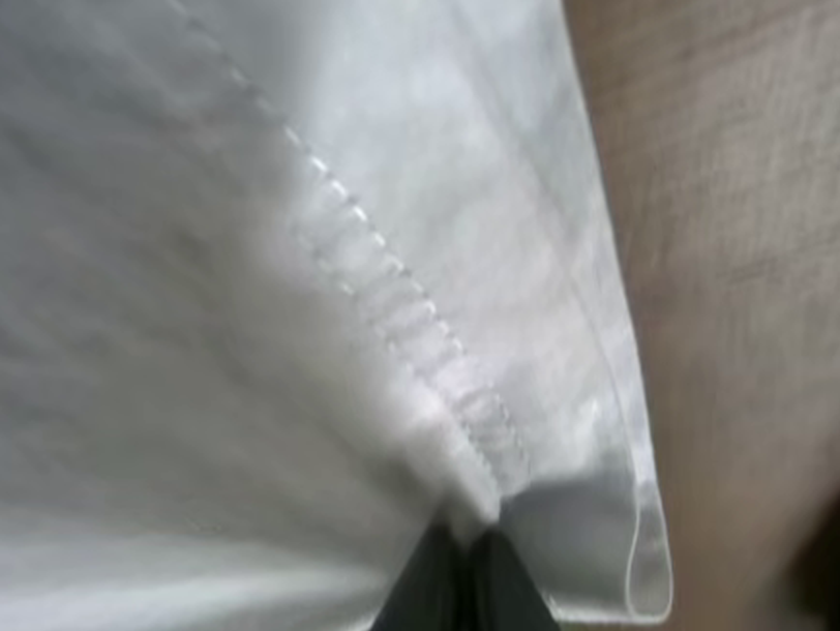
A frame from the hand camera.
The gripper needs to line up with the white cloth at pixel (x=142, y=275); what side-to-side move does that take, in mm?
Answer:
left 33 millimeters
